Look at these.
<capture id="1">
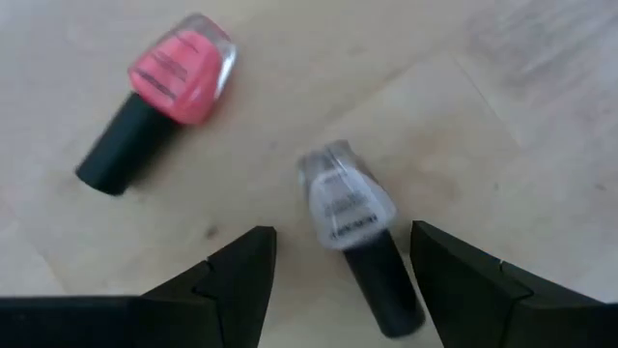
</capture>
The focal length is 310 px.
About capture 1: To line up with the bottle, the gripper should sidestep left.
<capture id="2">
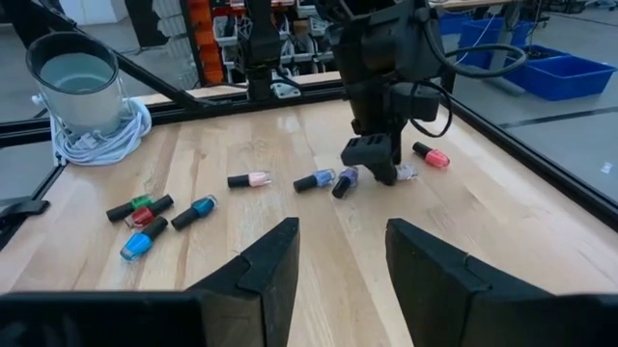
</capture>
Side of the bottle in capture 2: right.
